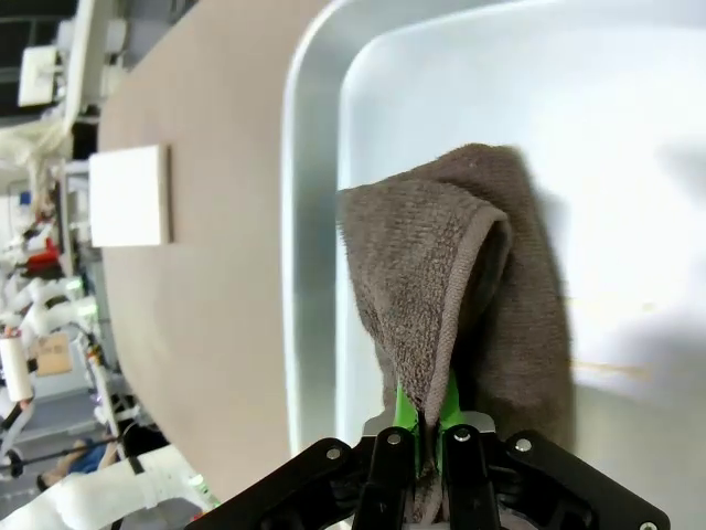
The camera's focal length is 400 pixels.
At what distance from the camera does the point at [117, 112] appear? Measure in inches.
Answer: Approx. 22 inches
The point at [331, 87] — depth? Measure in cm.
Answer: Approx. 19 centimeters
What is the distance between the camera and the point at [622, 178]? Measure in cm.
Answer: Approx. 11 centimeters
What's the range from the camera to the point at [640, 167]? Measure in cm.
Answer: Approx. 10 centimeters
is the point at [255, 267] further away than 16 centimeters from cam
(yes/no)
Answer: Yes
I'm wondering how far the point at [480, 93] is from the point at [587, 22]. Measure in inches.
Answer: Approx. 2 inches
